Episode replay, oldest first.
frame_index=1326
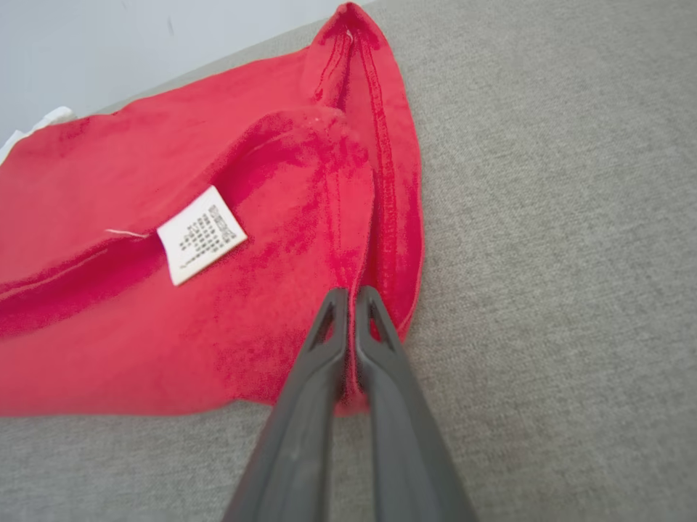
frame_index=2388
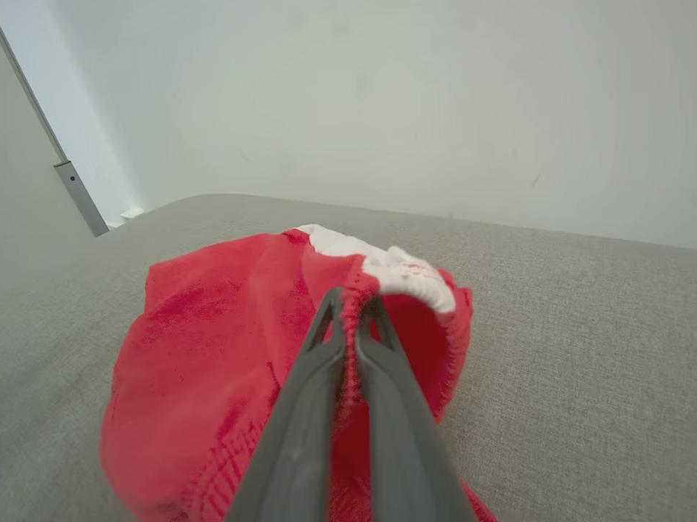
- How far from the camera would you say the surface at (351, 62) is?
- 558 mm
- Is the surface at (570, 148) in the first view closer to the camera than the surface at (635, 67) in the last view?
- Yep
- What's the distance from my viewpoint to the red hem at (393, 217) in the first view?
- 133 mm
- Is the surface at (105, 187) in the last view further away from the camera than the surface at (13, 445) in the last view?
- Yep
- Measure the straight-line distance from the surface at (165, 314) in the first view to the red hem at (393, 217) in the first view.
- 92 mm
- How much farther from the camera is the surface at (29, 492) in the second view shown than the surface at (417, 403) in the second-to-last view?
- 132 mm
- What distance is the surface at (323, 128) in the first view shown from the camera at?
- 152 mm
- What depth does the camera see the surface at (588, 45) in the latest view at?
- 393 mm
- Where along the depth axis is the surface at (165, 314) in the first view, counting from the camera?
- 132 mm
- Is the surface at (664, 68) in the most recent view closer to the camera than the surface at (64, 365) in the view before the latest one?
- Nope
